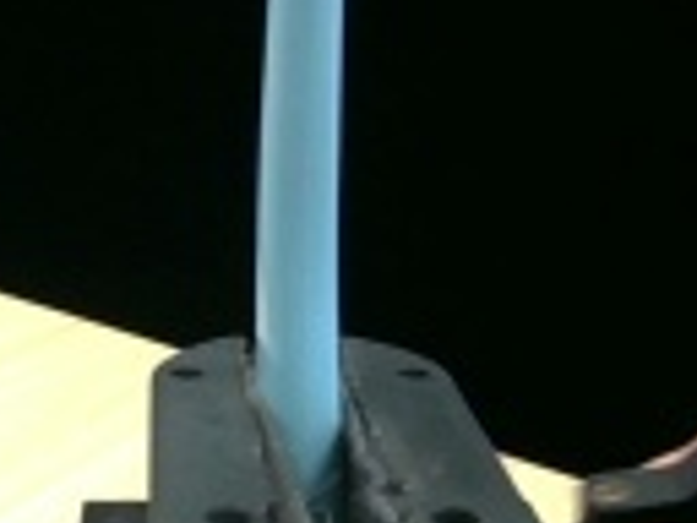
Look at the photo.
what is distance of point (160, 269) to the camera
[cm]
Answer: 127.5 centimetres from the camera.
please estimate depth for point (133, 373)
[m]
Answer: I'd estimate 0.548 metres.
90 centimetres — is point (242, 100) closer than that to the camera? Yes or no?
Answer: no
